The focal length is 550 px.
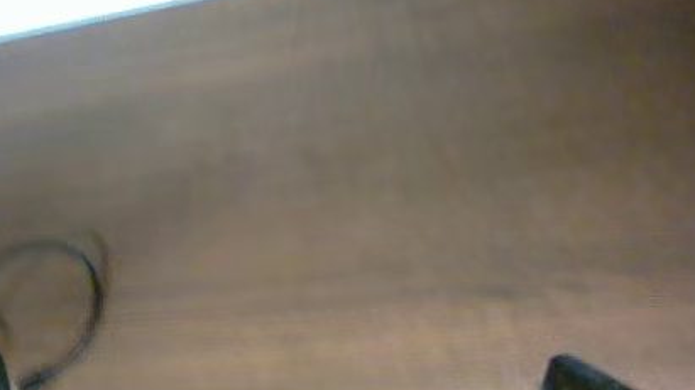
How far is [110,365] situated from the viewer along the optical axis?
0.44 meters

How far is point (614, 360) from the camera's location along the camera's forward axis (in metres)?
0.42

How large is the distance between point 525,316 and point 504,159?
14.1 centimetres

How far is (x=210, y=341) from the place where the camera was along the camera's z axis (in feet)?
1.45

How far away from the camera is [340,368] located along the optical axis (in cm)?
42.5

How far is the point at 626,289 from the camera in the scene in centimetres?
44.1

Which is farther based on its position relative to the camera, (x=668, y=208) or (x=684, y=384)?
(x=668, y=208)

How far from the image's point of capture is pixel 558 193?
1.588 feet

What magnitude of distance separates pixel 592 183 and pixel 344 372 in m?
0.26

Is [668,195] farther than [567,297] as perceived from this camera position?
Yes

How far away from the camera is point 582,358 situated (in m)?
0.42

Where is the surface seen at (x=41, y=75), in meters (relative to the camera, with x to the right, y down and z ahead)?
(-0.362, -0.142, 0.605)

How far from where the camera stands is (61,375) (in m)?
0.43

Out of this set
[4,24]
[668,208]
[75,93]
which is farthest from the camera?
[4,24]

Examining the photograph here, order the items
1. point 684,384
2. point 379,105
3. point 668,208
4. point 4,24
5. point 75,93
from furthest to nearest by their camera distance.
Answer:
point 4,24 → point 75,93 → point 379,105 → point 668,208 → point 684,384

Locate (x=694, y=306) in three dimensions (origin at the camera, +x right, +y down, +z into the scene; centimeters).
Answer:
(24.9, 8.0, 43.2)

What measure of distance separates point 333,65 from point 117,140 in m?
0.24

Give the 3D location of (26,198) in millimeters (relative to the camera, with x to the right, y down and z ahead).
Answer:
(-327, 4, 523)

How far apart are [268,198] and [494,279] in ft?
0.67

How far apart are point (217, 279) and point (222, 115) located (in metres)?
0.18

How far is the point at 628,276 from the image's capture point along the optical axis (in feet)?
1.46

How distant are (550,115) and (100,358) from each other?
0.45m

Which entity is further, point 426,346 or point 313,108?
point 313,108
